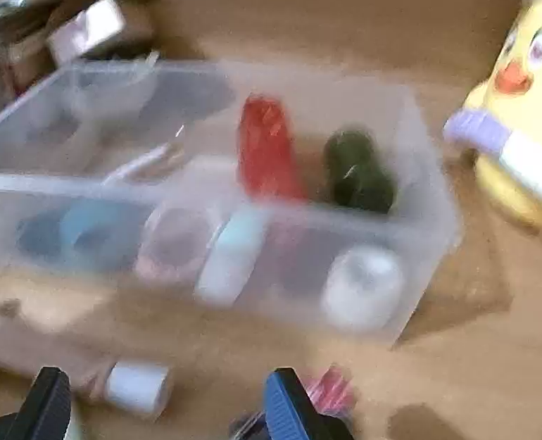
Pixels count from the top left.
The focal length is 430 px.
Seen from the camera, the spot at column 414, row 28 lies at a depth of 35 cm.
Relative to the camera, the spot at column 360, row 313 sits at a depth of 20 cm.
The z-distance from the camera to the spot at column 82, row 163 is 32 cm.
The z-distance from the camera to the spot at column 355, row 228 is 17 cm.
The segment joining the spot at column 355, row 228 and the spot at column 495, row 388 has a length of 12 cm.
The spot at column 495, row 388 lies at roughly 19 cm from the camera.
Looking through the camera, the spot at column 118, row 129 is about 33 cm away.
